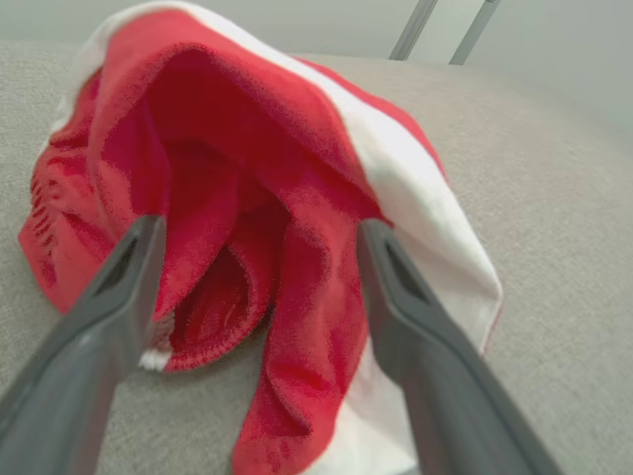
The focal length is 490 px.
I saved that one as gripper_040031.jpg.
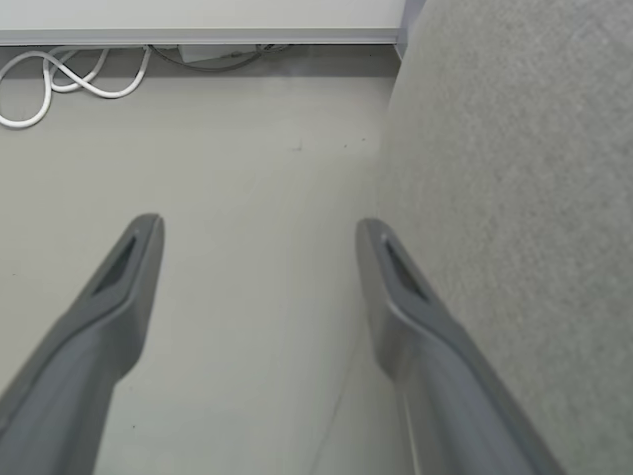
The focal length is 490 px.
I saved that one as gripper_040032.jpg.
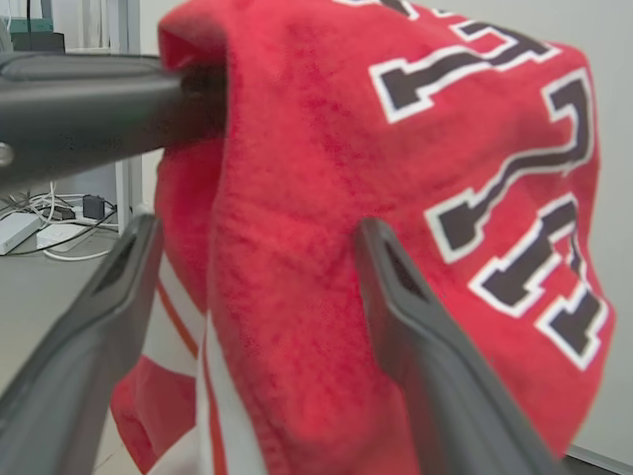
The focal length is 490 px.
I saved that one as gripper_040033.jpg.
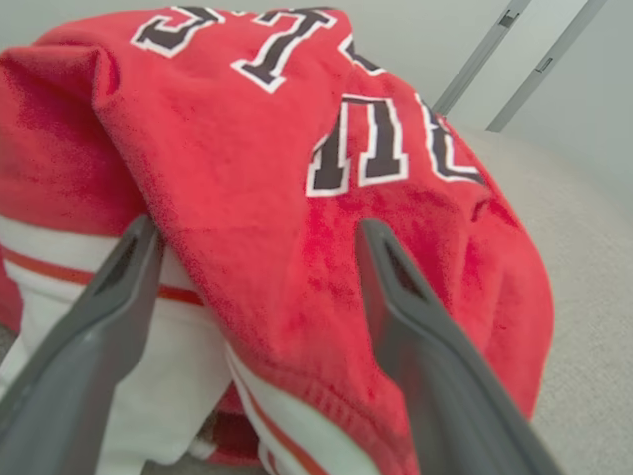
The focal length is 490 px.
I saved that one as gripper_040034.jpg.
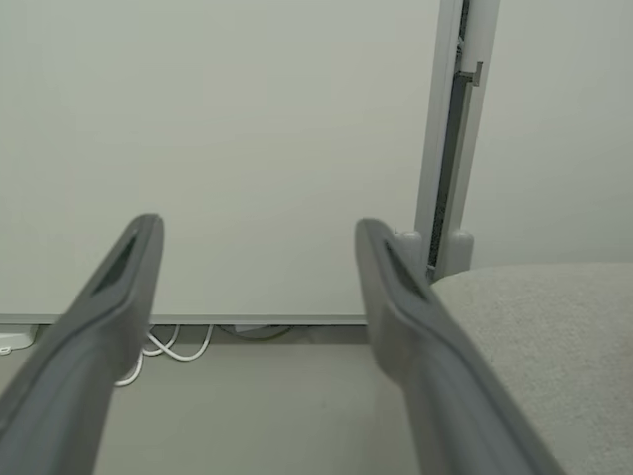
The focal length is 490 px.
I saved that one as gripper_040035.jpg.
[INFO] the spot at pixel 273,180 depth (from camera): 73.5 cm.
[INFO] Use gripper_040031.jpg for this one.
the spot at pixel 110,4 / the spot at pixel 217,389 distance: 63.3 cm.
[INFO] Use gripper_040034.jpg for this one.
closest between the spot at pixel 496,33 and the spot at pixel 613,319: The spot at pixel 613,319.
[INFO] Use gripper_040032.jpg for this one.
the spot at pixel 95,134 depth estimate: 54.2 cm.
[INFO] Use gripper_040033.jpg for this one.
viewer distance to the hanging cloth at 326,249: 9.7 cm.
